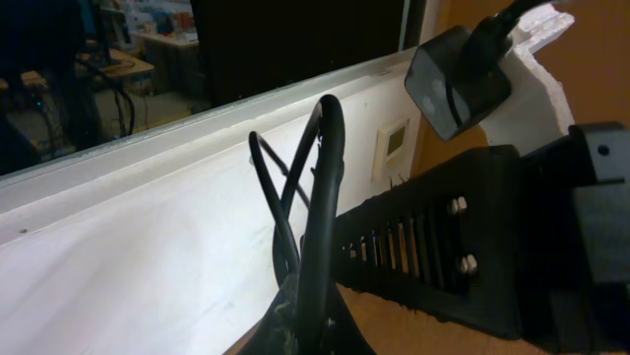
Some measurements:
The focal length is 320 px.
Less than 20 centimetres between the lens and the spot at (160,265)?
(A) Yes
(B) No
B
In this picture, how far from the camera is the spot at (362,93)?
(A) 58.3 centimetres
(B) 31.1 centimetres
A
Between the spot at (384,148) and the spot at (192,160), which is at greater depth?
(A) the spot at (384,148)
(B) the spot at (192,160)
A
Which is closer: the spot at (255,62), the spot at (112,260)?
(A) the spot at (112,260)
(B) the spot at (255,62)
A
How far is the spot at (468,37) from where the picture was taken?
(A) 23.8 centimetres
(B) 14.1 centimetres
B
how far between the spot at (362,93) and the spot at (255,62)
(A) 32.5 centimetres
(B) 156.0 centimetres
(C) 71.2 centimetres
C
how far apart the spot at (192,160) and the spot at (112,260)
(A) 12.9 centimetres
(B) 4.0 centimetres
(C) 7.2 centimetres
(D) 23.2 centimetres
A
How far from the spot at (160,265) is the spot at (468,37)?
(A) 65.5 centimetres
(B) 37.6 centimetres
B
